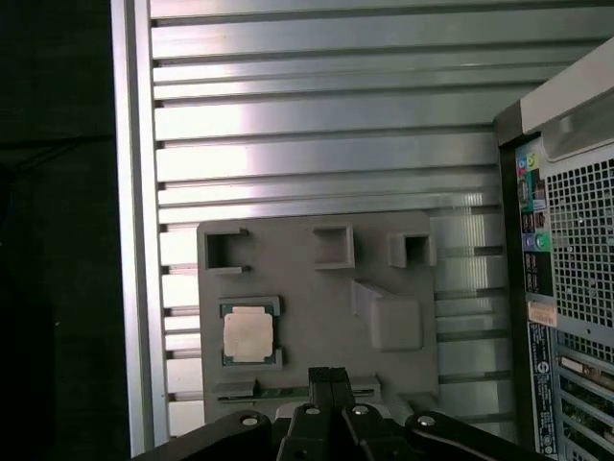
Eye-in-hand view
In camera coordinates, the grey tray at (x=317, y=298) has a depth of 35 centimetres.
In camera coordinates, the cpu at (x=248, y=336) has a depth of 34 centimetres.
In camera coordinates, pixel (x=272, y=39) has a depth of 37 centimetres.
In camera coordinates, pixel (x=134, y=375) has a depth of 36 centimetres.
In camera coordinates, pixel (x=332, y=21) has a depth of 37 centimetres.
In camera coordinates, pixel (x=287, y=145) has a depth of 36 centimetres.
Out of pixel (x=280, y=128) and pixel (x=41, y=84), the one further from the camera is pixel (x=41, y=84).
